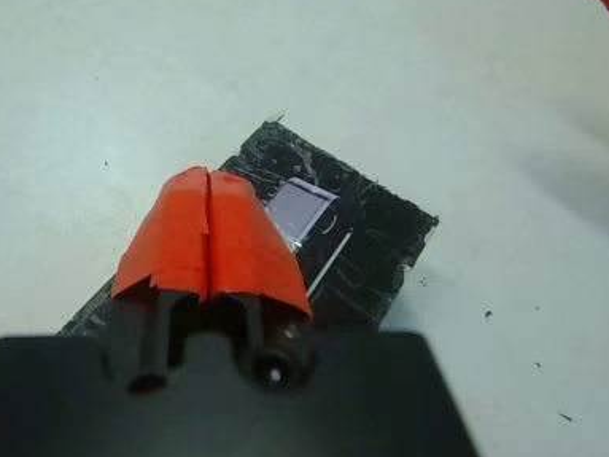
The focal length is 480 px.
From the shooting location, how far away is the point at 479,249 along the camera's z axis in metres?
0.169

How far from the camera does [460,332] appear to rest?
15.0 cm

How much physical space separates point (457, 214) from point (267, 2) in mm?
117

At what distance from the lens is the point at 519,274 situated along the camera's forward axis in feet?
0.553

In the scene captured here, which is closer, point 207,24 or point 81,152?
point 81,152

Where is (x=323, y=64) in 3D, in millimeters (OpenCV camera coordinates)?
(7, -65, 195)

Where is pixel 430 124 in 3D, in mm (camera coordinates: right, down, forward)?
(47, -39, 195)

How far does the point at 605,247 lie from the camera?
18.7 cm

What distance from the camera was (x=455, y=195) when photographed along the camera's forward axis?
0.179 metres

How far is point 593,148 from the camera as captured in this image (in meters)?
0.216

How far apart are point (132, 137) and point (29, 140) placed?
3.2 cm

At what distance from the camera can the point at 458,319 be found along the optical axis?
152mm

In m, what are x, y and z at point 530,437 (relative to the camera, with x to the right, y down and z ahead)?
(0.059, 0.055, 0.140)

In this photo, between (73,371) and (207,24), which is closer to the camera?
(73,371)

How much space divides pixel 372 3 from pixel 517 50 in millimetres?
69

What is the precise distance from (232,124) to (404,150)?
0.063m

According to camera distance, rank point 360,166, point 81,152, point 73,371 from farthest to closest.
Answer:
point 360,166 → point 81,152 → point 73,371

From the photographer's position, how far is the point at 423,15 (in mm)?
233

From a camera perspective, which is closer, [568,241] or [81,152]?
[81,152]

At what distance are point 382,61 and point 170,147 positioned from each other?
4.01 inches

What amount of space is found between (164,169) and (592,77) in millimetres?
204

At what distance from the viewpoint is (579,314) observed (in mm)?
168

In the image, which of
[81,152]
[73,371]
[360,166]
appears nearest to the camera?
[73,371]
